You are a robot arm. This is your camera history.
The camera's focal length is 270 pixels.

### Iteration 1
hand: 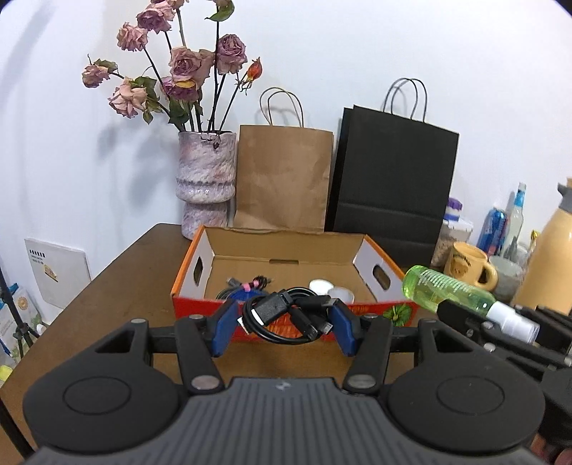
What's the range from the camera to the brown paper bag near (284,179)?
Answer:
56.6 centimetres
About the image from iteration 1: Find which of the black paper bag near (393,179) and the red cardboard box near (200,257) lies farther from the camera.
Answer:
the black paper bag

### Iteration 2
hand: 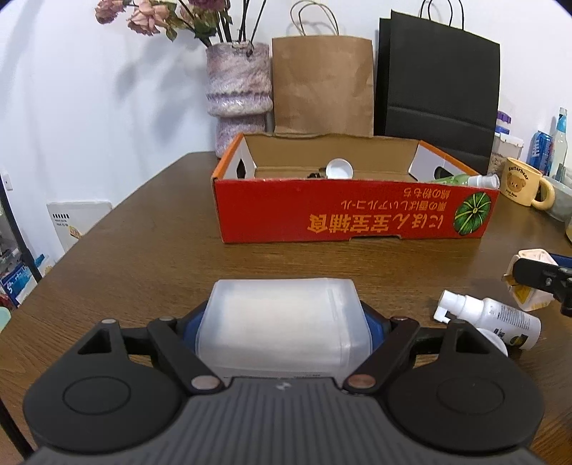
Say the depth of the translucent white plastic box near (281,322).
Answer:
10.6 centimetres
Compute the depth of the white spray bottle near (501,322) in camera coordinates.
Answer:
14.4 centimetres
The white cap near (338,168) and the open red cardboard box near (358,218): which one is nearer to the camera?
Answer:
the open red cardboard box
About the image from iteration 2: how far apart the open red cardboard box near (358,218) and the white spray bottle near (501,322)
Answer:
16.7 centimetres
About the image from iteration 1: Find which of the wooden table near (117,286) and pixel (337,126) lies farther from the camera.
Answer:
pixel (337,126)

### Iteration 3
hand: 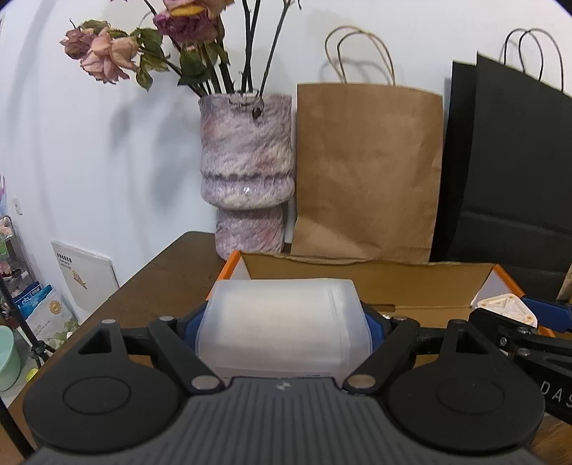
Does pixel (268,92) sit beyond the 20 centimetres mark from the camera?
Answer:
yes
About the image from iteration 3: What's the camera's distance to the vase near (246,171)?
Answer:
31.2 centimetres
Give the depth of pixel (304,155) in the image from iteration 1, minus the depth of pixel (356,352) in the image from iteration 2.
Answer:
45.7 centimetres
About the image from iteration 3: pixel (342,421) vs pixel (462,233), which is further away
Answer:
pixel (462,233)
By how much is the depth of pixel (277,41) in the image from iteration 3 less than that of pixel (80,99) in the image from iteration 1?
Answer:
20.9 centimetres
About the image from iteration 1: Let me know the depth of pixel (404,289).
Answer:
21.8 centimetres
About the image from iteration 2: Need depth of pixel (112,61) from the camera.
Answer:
49.7 centimetres
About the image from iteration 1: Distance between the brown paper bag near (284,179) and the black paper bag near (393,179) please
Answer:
23.3 centimetres
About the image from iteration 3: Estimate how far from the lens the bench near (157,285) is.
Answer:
34.4 centimetres
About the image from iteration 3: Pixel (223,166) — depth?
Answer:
31.2 centimetres
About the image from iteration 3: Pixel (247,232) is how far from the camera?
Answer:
36.8 centimetres
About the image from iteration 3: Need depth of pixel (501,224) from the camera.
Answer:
26.0 centimetres
